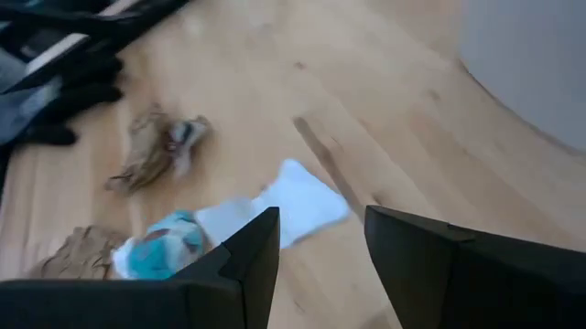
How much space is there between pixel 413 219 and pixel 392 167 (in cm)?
13.5

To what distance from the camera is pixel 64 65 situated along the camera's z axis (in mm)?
421

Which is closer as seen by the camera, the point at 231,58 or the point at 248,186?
the point at 248,186

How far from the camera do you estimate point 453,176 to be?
7.71 inches

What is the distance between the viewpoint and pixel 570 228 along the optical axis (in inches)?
6.34

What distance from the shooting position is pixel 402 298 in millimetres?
78

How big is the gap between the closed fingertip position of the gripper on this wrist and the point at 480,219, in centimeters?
12.4

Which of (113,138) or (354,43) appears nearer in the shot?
(354,43)

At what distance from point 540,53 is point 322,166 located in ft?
0.594

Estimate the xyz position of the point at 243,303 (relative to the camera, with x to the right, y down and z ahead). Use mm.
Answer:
(-11, 29, 61)

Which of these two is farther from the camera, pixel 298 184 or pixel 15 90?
pixel 15 90

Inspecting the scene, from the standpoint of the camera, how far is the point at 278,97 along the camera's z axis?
289mm

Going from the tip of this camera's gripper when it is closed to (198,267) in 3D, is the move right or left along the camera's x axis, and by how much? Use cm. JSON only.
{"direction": "left", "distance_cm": 3.1}

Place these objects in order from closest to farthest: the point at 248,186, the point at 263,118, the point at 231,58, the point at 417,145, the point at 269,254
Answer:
the point at 269,254 → the point at 417,145 → the point at 248,186 → the point at 263,118 → the point at 231,58

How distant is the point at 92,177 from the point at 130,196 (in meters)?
0.076

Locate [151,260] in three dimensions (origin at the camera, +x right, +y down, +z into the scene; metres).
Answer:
(-0.101, 0.066, 0.208)

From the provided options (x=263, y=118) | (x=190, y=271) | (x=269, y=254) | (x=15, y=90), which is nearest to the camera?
(x=190, y=271)

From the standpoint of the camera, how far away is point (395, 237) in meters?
0.082

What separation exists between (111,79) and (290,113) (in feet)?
0.975

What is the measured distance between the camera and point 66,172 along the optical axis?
1.169ft

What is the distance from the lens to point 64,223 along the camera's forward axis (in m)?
0.311

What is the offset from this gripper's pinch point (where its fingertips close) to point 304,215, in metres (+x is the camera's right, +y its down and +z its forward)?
(-0.003, 0.017, 0.108)

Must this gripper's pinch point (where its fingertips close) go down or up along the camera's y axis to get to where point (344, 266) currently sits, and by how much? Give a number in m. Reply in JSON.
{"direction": "down", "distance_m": 0.047}

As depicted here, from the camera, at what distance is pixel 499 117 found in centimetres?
20.4

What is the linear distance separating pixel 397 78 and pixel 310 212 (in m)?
0.137

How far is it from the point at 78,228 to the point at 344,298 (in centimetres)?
25.7

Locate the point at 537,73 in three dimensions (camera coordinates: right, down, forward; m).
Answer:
(0.173, -0.066, 0.209)
